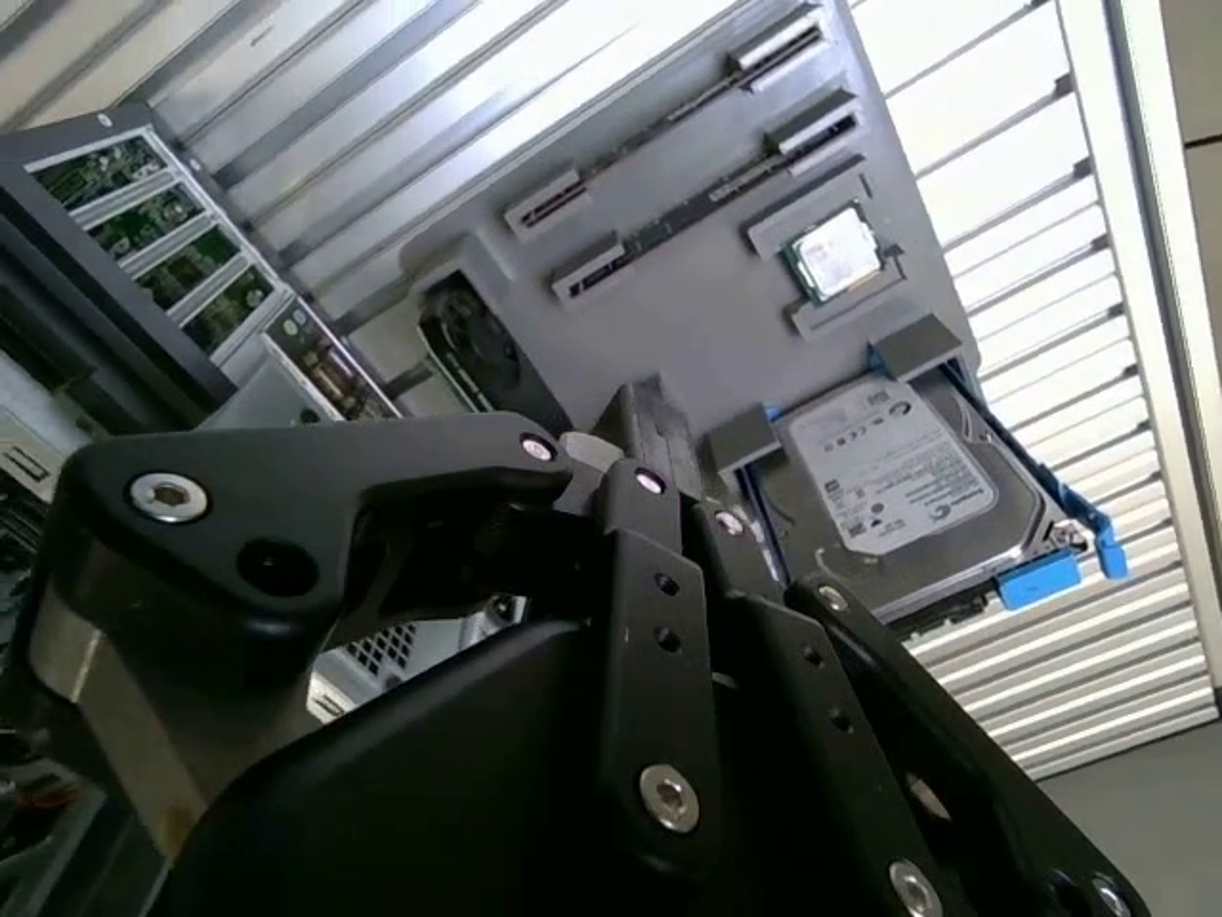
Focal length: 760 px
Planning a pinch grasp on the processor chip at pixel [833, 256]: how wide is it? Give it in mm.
The span of the processor chip at pixel [833, 256] from edge to edge is 36 millimeters.

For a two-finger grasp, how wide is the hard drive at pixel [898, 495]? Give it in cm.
The hard drive at pixel [898, 495] has a width of 10.0 centimeters.

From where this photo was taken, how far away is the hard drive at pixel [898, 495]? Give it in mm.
From the lens, the hard drive at pixel [898, 495] is about 308 millimeters away.

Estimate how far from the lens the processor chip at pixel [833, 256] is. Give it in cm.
The depth of the processor chip at pixel [833, 256] is 33.7 centimeters.

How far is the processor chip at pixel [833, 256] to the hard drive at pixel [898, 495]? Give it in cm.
The real-world distance between the processor chip at pixel [833, 256] and the hard drive at pixel [898, 495] is approximately 11.1 centimeters.

